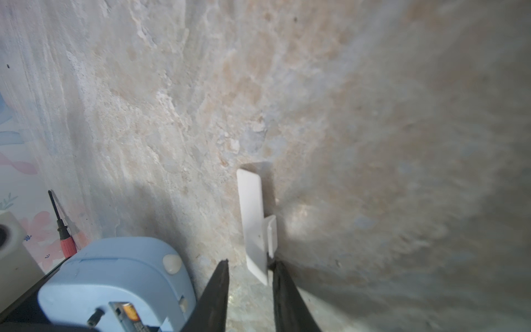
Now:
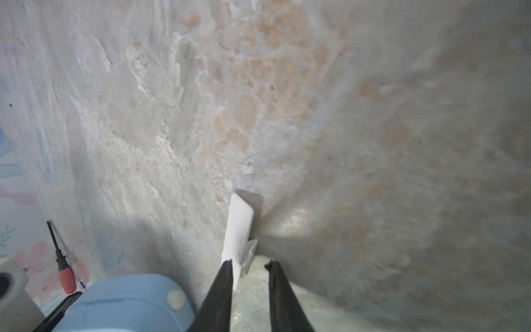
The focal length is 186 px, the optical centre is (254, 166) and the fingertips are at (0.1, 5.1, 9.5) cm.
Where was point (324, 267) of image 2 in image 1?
[338, 238]
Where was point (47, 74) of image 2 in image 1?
[42, 26]
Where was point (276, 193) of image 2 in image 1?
[289, 154]
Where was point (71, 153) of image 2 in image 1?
[69, 117]
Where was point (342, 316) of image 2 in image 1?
[354, 292]
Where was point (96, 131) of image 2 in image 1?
[94, 89]
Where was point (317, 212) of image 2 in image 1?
[337, 175]
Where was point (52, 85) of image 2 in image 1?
[47, 39]
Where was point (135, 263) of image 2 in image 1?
[133, 233]
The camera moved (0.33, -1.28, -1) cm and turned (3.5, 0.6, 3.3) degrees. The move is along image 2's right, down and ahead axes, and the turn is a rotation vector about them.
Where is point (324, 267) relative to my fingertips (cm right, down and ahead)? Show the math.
Same point in image 1: (338, 238)
Lens distortion: small, but non-square pixels can throw off triangulation
Depth ≈ 8.4 cm
Right of the camera ≈ 3.2 cm
Down from the camera ≈ 4.3 cm
Offset = (right, down, depth) - fingertips = (3.2, 4.3, 8.4) - (0.1, 5.1, 9.5) = (3.1, -0.8, -1.1) cm
Between the fingers? maybe
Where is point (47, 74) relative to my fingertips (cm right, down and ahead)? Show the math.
Same point in image 1: (42, 26)
Lens distortion: small, but non-square pixels can throw off triangulation
Depth ≈ 18.9 cm
Right of the camera ≈ -21.0 cm
Down from the camera ≈ -8.8 cm
Offset = (right, down, depth) - fingertips = (-21.0, -8.8, 18.9) - (0.1, 5.1, 9.5) = (-21.1, -13.9, 9.4) cm
Between the fingers? no
